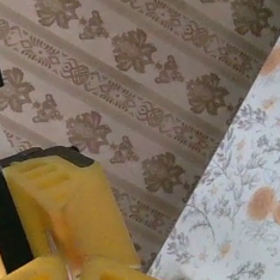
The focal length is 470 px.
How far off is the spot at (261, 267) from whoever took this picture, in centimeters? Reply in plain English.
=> Its depth is about 50.1cm.
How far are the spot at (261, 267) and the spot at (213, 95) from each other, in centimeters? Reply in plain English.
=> Around 32.5cm.
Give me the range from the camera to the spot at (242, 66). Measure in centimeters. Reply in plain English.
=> Roughly 76.5cm.
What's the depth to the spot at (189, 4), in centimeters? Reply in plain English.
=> Estimated at 72.2cm.
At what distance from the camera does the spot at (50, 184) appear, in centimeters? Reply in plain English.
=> 13.5cm.
